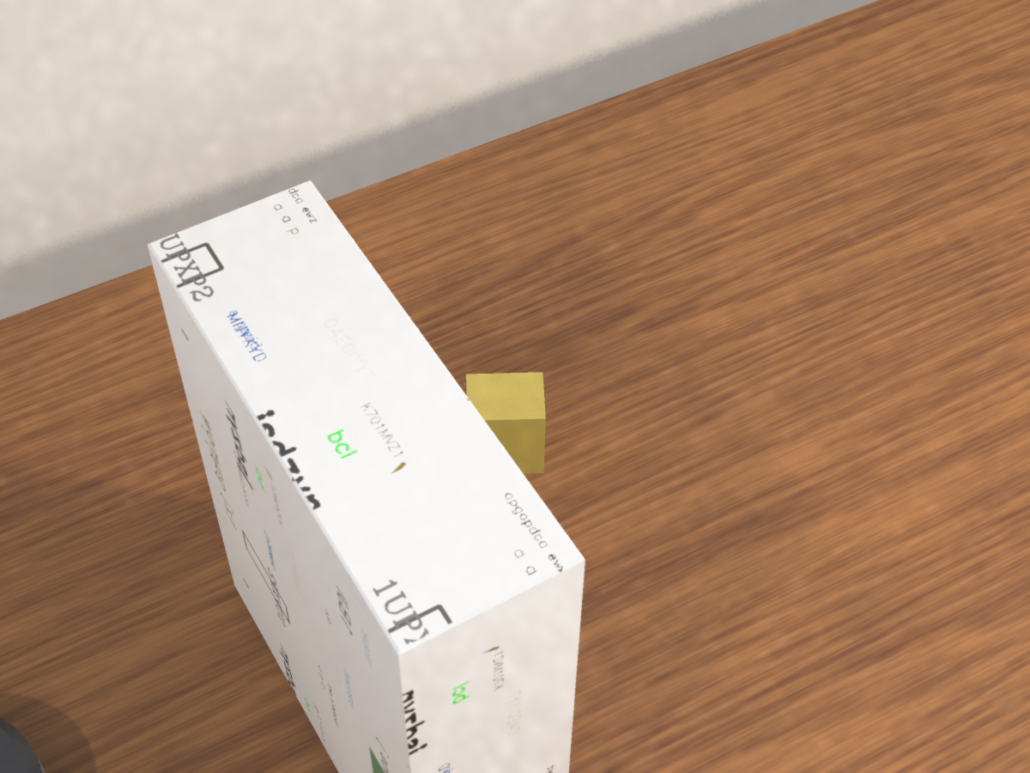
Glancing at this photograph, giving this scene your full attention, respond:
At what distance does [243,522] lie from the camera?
54.2cm

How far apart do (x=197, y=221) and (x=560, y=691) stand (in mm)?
591

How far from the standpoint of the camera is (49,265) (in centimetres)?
94.7

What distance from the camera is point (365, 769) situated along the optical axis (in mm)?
524

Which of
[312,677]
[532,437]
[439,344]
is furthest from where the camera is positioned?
[439,344]

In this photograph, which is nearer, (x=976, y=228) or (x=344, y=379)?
(x=344, y=379)

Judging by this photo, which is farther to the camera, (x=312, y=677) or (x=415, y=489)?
(x=312, y=677)

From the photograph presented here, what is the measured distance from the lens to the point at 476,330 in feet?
2.376

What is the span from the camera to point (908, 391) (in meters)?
0.704

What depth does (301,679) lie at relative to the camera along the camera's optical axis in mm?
574

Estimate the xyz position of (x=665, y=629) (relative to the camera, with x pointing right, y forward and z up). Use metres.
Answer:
(0.060, 0.628, -0.097)

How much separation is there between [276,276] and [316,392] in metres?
0.047

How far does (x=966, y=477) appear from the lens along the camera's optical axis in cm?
67.4

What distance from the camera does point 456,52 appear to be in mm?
986

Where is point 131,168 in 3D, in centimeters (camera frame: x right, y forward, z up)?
(-22.6, 92.5, 12.8)

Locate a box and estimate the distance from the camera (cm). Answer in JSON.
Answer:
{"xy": [369, 503], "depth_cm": 42.1}

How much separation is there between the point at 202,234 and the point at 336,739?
0.627 ft

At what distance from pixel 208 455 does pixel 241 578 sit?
0.249ft
